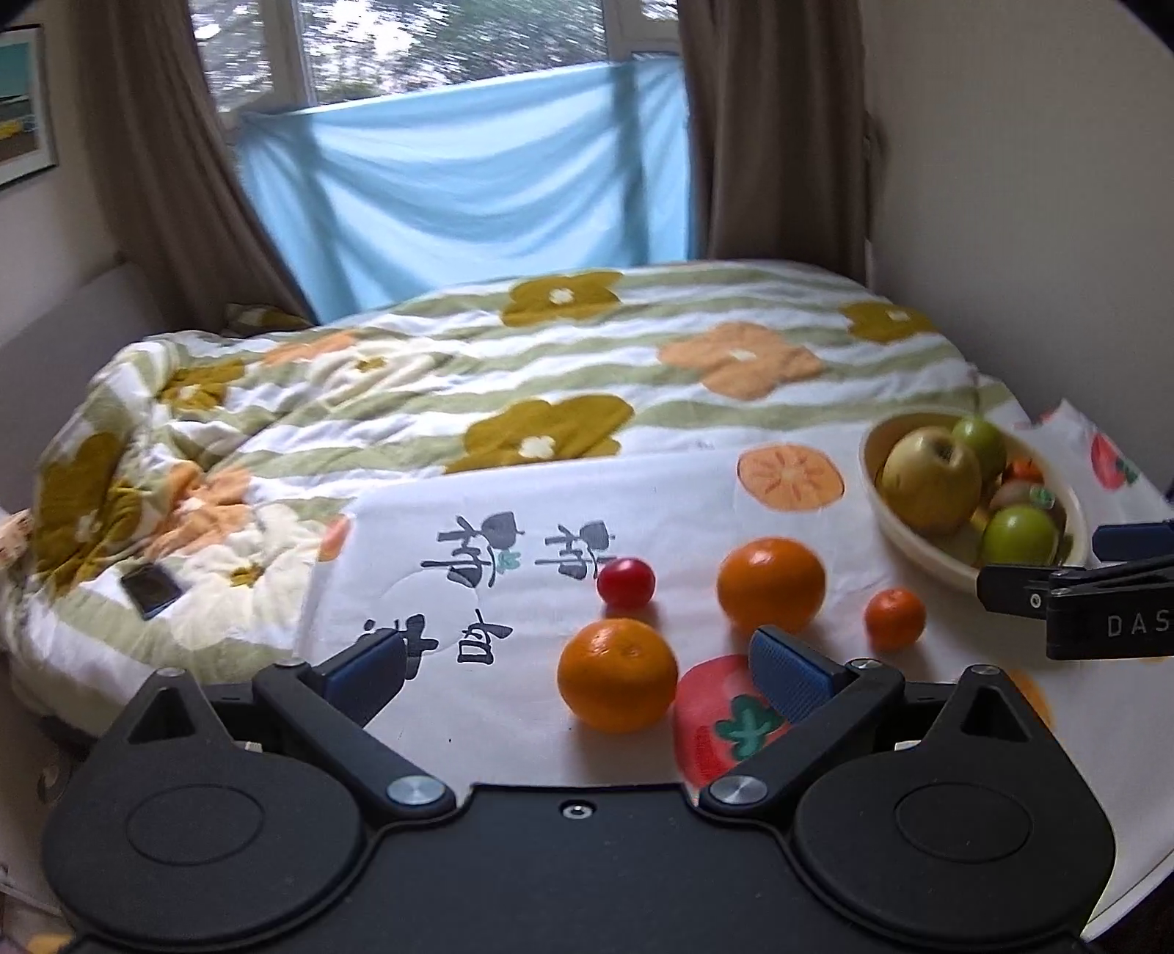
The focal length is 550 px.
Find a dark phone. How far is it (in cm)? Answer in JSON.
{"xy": [151, 591], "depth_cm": 61.6}
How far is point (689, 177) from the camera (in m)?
1.328
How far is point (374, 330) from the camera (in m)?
1.123
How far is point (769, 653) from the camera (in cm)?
12.3
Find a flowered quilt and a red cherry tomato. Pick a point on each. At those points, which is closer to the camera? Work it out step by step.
Flowered quilt: pixel (514, 382), depth ≈ 92.0 cm
Red cherry tomato: pixel (626, 582), depth ≈ 30.6 cm
Compare the depths: 30.6 < 92.0
Answer: red cherry tomato
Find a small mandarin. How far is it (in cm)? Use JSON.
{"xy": [894, 618], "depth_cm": 25.7}
